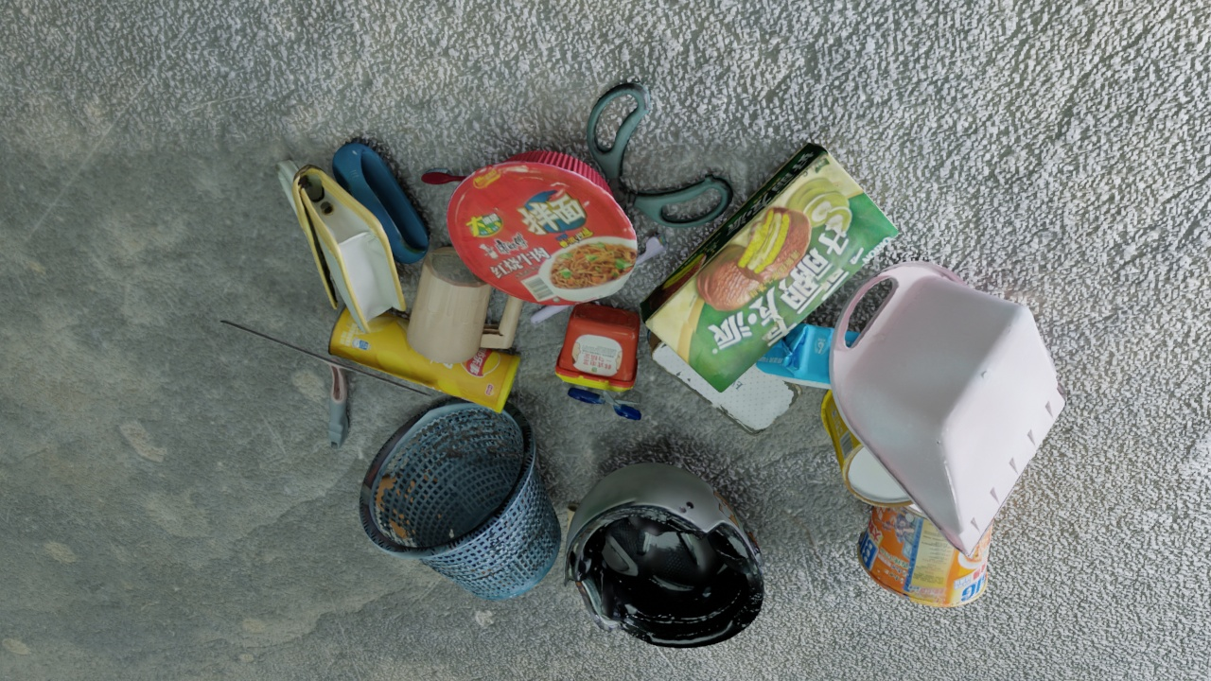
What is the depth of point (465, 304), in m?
0.929
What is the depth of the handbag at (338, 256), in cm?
91.8
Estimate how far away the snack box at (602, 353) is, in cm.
97.2
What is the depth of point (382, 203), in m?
0.881
